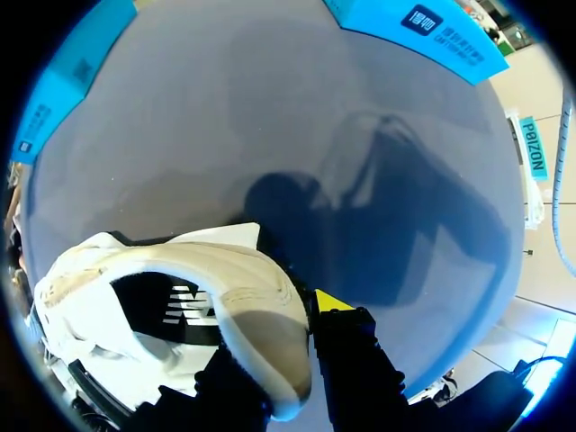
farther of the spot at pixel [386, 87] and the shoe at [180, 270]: The spot at pixel [386, 87].
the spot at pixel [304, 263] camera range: 154 mm.
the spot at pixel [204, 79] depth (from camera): 130 mm.
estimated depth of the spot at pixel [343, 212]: 158 mm.
